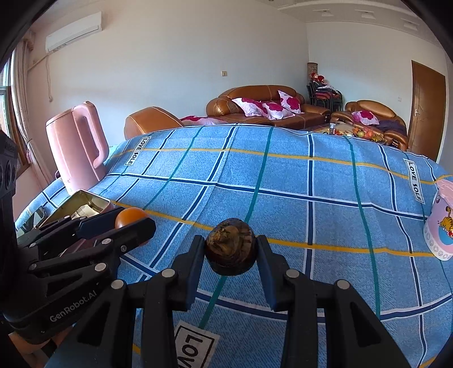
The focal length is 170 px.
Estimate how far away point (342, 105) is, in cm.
281.9
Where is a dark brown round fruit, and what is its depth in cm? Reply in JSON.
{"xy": [231, 250], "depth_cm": 10.3}
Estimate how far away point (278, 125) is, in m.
2.006
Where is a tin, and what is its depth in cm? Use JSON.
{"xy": [84, 198], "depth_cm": 23.9}
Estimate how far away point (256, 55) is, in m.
2.306
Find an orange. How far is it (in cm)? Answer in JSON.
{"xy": [128, 216], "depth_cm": 13.0}
